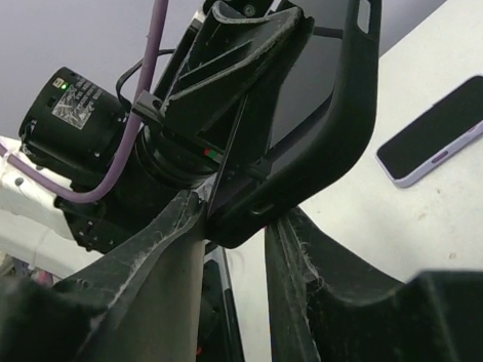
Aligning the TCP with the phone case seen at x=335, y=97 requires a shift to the right.
